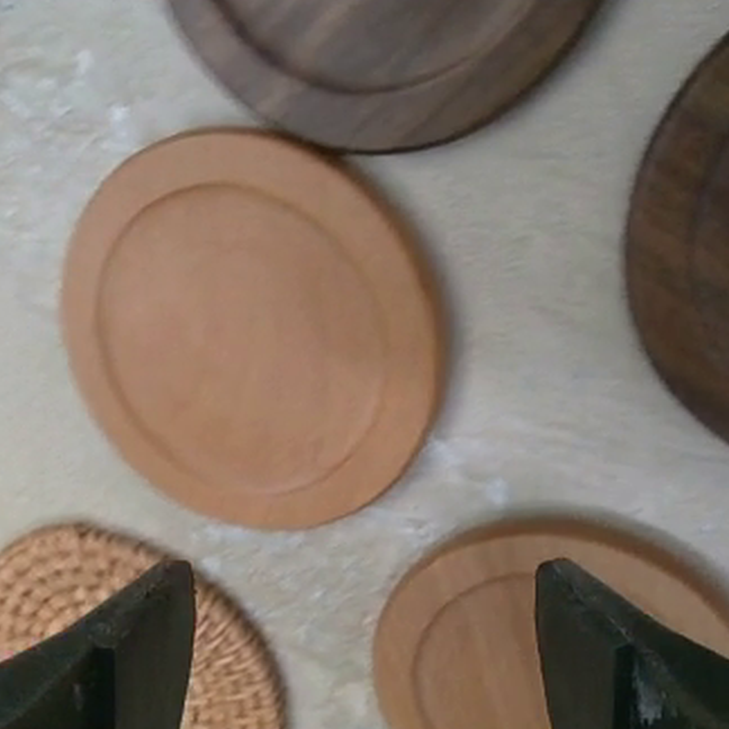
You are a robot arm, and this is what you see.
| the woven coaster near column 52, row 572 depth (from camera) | 0.24 m |
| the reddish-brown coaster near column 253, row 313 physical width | 0.09 m |
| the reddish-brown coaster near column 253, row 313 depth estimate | 0.19 m |
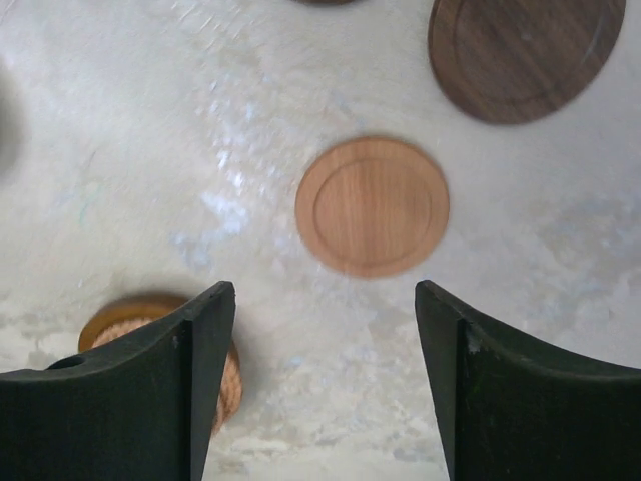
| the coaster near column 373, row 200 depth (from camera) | 0.23 m |
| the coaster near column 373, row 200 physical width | 0.09 m |
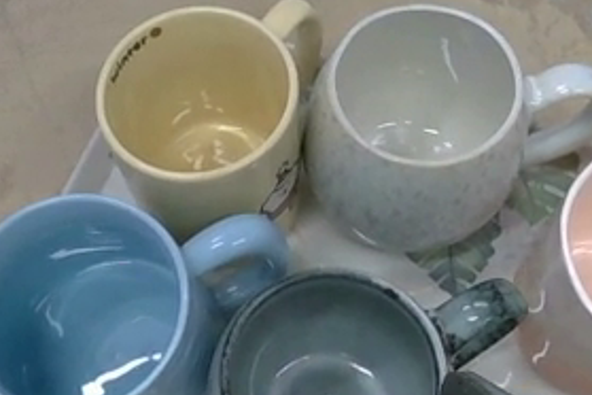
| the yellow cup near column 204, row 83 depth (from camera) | 0.37 m |
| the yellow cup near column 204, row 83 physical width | 0.08 m |
